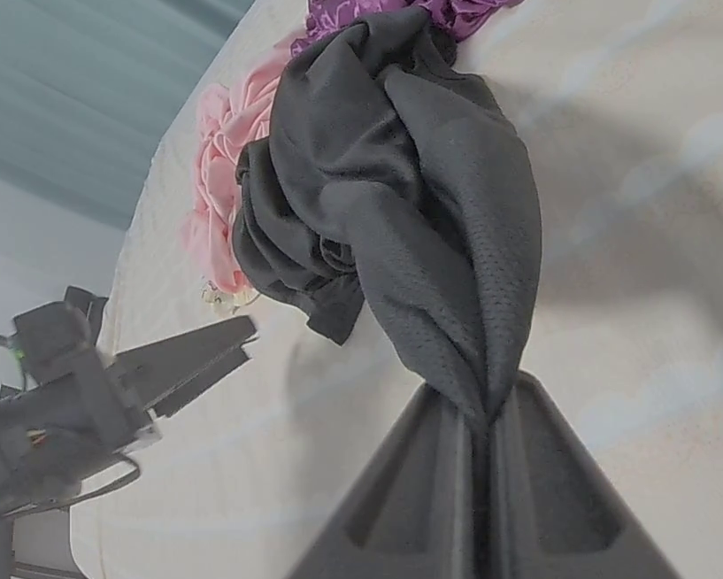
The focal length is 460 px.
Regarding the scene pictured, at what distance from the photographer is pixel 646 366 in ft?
0.483

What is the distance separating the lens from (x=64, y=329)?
259 mm

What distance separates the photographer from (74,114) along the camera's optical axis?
202.2 cm

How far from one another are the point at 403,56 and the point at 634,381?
223 millimetres

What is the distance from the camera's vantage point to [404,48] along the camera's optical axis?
10.11 inches

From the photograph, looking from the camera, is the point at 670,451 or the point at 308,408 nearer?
the point at 670,451

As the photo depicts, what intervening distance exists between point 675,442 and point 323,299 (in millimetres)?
225

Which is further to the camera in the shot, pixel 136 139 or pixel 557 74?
pixel 136 139

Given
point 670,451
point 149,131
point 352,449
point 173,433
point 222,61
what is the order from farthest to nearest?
point 149,131 > point 222,61 > point 173,433 > point 352,449 > point 670,451

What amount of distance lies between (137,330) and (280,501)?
0.703 metres

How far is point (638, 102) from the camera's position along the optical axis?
16.2 cm

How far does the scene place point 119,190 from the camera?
8.363 feet

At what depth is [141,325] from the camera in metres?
0.914

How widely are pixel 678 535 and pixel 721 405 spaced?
0.149 feet

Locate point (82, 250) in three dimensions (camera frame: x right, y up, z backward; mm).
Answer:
(-1705, 140, -2709)

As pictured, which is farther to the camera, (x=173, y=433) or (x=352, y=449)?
(x=173, y=433)

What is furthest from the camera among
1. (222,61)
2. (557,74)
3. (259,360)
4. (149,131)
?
(149,131)

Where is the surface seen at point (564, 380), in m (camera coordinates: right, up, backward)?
(0.078, -0.039, -0.176)

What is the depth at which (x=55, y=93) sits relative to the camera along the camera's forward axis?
74.56 inches

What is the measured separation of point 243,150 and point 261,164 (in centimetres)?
3.1

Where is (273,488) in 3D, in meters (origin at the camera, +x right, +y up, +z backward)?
(-0.067, -0.147, -0.349)

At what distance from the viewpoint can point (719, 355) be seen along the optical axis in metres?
0.125

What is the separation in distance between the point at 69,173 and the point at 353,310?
2746 millimetres
